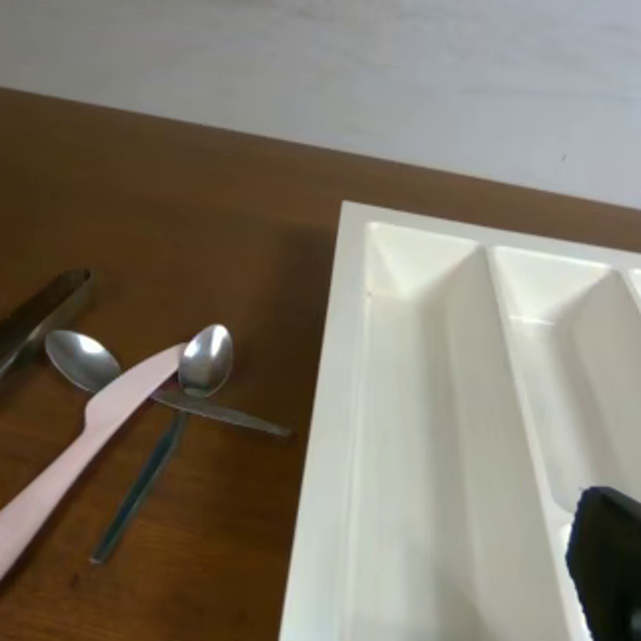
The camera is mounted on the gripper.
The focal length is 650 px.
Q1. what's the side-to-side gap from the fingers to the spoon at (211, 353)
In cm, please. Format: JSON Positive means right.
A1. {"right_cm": -2.9}

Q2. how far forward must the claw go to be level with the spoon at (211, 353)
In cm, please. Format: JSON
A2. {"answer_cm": 21.3}

